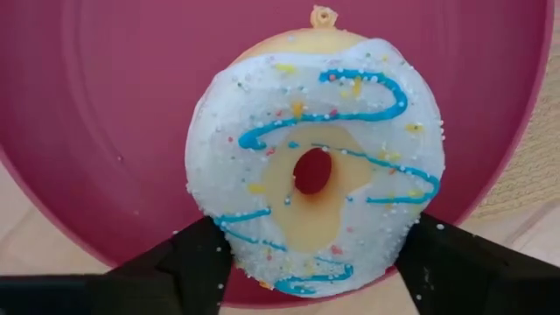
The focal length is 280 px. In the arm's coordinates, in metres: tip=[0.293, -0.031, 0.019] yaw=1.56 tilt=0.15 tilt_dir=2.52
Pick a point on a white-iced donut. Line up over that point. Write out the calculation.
White-iced donut: at (315, 166)
Spot straight below the gripper: (308, 209)
Gap right in the image ≈ 0.002 m
Gap up in the image ≈ 0.017 m
Image right, in the arm's axes = (cos(yaw), sin(yaw)) = (cos(1.56), sin(1.56)) = (0.011, 1.000)
Image up, in the arm's axes = (-sin(yaw), cos(yaw)) = (-1.000, 0.011)
Move = gap right * image right + gap up * image up = 0.002 * (0.011, 1.000) + 0.017 * (-1.000, 0.011) = (-0.017, 0.002) m
Target = tip + move = (0.293, -0.031) + (-0.017, 0.002) = (0.276, -0.029) m
Length of the move = sqrt((-0.017)^2 + 0.002^2) = 0.017 m
Lined up already (within 0.02 m)? 0.017 < 0.02, so yes
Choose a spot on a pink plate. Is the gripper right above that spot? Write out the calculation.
Pink plate: at (105, 131)
Spot straight below the gripper: (308, 209)
Gap right in the image ≈ -0.083 m
Gap up in the image ≈ 0.029 m
Image right, in the arm's axes = (cos(yaw), sin(yaw)) = (cos(1.56), sin(1.56)) = (0.011, 1.000)
Image up, in the arm's axes = (-sin(yaw), cos(yaw)) = (-1.000, 0.011)
Move = gap right * image right + gap up * image up = -0.083 * (0.011, 1.000) + 0.029 * (-1.000, 0.011) = (-0.030, -0.083) m
Target = tip + move = (0.293, -0.031) + (-0.030, -0.083) = (0.263, -0.114) m
Length of the move = sqrt((-0.030)^2 + (-0.083)^2) = 0.088 m
Lined up (within 0.02 m)? 0.088 >= 0.02, so no
